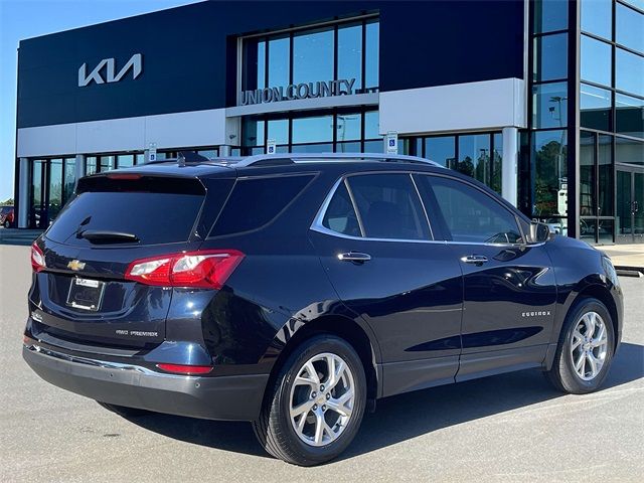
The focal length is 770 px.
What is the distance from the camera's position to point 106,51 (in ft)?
111

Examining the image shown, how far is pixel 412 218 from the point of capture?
512 centimetres

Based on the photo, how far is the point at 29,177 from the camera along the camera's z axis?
37.8 m

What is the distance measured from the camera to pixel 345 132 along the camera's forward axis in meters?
27.4

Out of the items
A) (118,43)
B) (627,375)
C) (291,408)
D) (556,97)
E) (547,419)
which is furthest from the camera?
(118,43)

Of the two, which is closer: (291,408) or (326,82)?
(291,408)

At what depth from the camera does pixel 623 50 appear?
24969 millimetres

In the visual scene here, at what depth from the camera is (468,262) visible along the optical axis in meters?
5.25

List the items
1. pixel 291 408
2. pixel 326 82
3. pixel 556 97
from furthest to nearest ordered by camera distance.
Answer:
pixel 326 82, pixel 556 97, pixel 291 408

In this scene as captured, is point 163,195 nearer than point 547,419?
Yes

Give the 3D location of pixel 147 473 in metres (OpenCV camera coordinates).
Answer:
(-0.95, 1.27, 4.21)

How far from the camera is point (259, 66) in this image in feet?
97.8

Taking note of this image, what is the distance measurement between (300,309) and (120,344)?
994 mm

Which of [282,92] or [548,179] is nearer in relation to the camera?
[548,179]

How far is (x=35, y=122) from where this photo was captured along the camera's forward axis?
1459 inches

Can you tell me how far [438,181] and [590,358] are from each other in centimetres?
207

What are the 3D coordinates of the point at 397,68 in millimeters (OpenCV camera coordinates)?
(2431, -5521, 24688)

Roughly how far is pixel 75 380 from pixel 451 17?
21398 mm

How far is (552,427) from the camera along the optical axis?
5254 mm

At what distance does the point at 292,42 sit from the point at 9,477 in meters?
26.0

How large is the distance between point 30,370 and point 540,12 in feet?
65.9

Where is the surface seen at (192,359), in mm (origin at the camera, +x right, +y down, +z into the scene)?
(-667, 610, 3979)

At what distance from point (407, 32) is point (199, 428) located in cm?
2119
